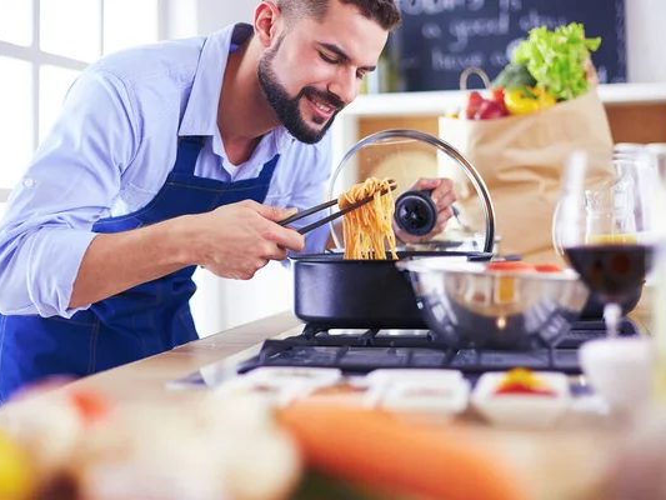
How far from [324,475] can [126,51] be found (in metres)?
1.56

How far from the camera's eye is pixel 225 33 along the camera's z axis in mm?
2060

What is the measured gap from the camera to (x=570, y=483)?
489 millimetres

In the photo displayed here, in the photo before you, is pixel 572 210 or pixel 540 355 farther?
pixel 540 355

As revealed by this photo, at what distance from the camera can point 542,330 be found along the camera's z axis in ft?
3.44

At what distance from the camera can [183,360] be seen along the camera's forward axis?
3.78ft

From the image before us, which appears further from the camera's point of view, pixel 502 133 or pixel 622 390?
pixel 502 133

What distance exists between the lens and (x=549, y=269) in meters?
1.07

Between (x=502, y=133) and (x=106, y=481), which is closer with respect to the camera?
(x=106, y=481)

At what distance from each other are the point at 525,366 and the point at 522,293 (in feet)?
0.28

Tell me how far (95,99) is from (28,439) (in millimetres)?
1373

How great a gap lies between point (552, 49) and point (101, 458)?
7.21 feet

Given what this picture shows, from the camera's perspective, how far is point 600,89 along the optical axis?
365cm

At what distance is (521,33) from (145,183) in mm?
2536

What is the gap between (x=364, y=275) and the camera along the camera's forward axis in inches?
48.8

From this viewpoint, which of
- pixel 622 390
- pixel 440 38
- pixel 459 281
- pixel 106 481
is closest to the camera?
pixel 106 481

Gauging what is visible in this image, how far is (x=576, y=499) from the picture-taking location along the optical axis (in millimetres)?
470

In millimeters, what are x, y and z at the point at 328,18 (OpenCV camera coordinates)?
(-10, -475, 1898)

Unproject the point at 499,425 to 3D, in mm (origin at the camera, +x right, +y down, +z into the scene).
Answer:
(127, 134, 708)

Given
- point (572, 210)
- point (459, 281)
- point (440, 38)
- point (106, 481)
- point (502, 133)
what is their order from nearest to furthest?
point (106, 481), point (572, 210), point (459, 281), point (502, 133), point (440, 38)

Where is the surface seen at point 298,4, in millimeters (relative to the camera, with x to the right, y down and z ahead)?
(-74, -521, 1966)

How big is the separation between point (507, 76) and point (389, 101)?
142cm

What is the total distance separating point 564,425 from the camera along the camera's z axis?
71 cm
